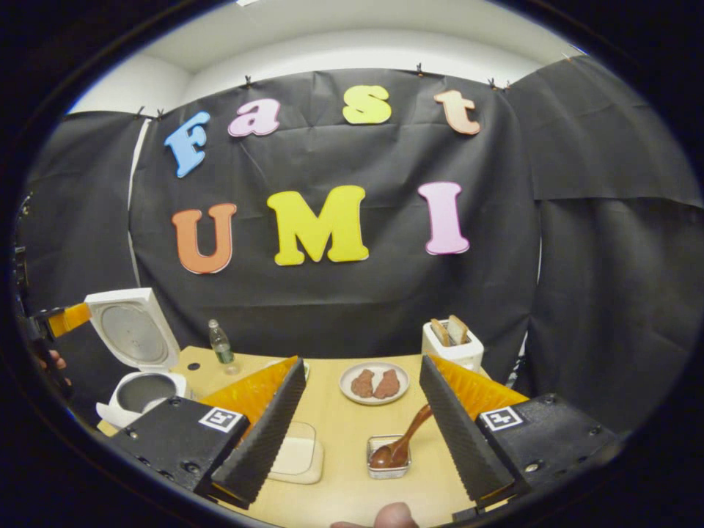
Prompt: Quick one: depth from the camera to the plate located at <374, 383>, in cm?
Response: 59.5 cm from the camera.

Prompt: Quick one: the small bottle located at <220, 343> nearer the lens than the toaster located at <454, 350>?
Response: no

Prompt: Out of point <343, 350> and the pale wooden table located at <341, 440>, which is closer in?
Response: The pale wooden table located at <341, 440> is closer to the camera.

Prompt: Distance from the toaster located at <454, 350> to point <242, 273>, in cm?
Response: Just about 79.3 cm.

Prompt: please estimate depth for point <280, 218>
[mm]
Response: It's roughly 844 mm from the lens.

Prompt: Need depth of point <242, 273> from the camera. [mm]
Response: Roughly 860 mm from the viewpoint.

